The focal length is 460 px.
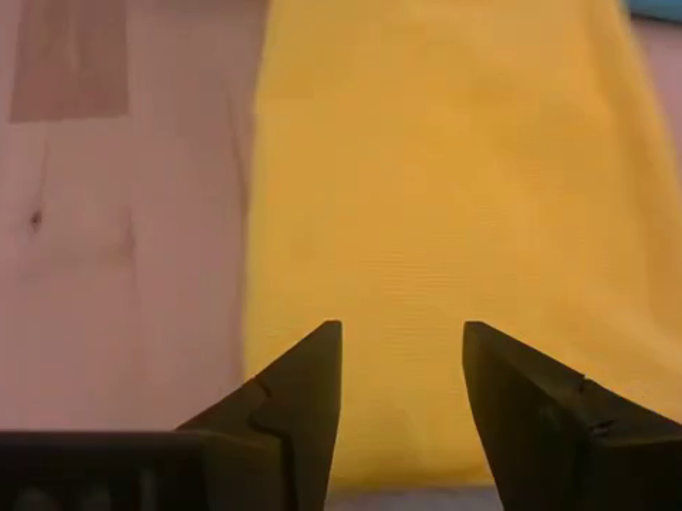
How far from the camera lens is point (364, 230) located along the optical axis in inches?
7.39

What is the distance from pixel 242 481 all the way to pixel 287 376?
3.3 cm

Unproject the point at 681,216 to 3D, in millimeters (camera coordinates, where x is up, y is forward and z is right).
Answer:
(19, 215, 165)

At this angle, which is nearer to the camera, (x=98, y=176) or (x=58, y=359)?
(x=58, y=359)

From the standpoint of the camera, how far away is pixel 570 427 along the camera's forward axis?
0.061 metres

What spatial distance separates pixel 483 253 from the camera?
0.623 feet

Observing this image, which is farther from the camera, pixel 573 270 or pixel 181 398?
pixel 573 270

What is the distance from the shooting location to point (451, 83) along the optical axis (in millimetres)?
237

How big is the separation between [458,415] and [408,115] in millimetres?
140

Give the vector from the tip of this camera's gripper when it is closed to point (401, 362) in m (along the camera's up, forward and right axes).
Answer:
(-0.019, 0.054, 0.006)

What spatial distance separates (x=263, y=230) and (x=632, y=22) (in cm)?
28.9

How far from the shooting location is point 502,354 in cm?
8.4

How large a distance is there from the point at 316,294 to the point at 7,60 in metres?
0.175

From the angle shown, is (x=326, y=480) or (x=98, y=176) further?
(x=98, y=176)

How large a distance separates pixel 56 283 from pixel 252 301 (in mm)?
67

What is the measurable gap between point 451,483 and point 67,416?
0.394 feet

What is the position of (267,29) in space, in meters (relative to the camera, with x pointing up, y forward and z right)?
(0.117, 0.240, -0.037)

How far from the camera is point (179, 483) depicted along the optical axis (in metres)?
0.036

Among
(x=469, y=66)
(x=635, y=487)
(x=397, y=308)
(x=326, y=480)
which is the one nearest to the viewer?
(x=635, y=487)

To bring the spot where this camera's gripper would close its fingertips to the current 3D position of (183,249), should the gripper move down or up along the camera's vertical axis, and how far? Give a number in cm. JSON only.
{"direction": "up", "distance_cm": 2.2}

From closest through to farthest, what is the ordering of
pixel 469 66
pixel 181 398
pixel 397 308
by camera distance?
1. pixel 181 398
2. pixel 397 308
3. pixel 469 66

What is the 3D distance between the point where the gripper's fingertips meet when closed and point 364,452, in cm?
5.8

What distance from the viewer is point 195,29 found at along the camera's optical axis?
9.22 inches

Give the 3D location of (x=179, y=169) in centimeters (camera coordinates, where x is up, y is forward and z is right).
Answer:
(3.5, 19.1, -6.6)

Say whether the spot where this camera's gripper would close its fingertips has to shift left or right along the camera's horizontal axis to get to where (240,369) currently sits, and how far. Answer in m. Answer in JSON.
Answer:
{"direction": "left", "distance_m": 0.048}

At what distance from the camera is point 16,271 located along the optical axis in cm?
16.1

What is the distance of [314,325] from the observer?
6.50 inches
